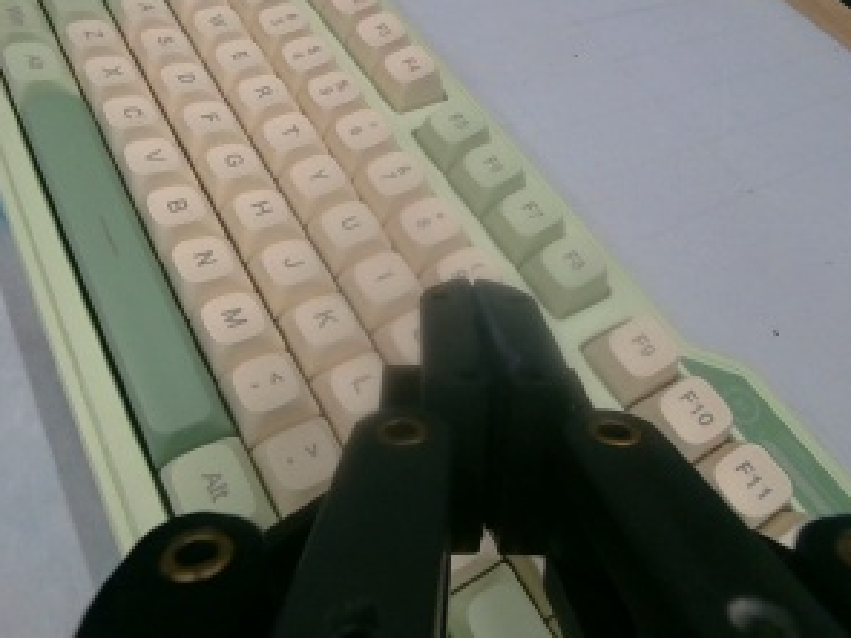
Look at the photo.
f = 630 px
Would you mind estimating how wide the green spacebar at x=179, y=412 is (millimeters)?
16 mm
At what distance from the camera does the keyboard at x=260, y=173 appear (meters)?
0.172 m
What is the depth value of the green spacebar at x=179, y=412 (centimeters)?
13.2 cm
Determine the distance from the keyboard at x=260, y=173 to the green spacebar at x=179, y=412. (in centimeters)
7.2 cm
